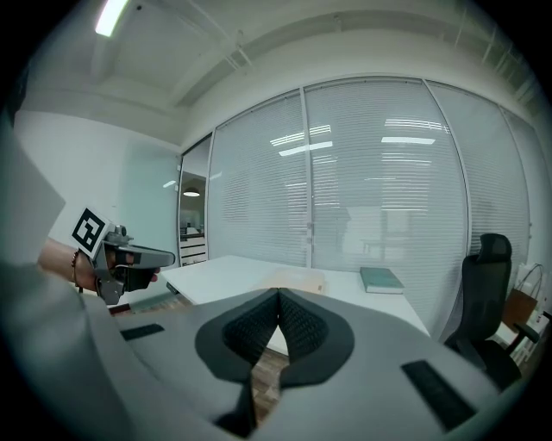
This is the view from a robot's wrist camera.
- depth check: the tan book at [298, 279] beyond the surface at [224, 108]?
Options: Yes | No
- No
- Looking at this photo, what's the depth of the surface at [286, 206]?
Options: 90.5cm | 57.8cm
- 90.5cm
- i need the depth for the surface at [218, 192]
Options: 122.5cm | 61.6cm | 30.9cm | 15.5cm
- 122.5cm
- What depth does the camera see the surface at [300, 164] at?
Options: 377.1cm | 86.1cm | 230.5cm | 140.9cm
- 86.1cm
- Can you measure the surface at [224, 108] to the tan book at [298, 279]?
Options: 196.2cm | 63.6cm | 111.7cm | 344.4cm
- 196.2cm
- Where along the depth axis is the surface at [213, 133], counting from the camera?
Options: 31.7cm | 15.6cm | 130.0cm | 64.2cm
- 130.0cm
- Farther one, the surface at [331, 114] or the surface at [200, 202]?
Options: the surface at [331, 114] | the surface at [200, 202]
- the surface at [200, 202]
